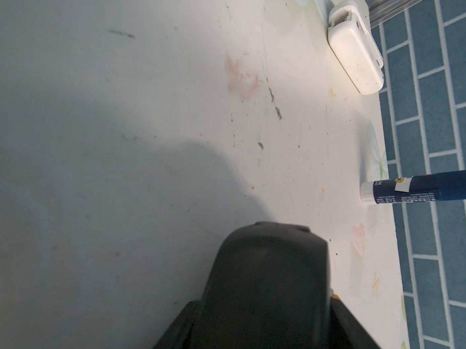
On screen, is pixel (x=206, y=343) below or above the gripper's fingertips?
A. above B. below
B.

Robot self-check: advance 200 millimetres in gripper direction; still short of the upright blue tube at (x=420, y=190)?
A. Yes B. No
B.

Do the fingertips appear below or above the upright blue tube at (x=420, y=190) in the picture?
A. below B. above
A.

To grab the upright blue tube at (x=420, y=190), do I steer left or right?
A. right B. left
A.

